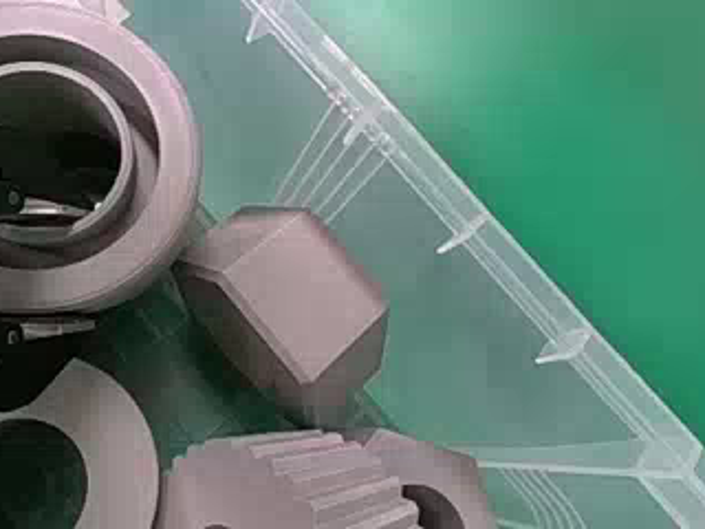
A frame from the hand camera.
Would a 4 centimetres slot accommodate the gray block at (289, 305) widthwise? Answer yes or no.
No.
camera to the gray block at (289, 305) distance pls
6.8 inches.
